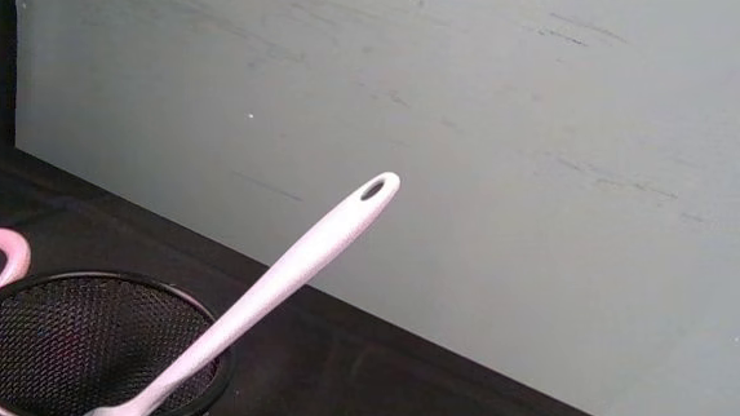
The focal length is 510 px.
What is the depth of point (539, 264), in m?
0.69
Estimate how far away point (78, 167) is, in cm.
86.2
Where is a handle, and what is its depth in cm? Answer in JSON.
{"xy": [354, 215], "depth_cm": 18.1}
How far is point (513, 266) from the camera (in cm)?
70.1
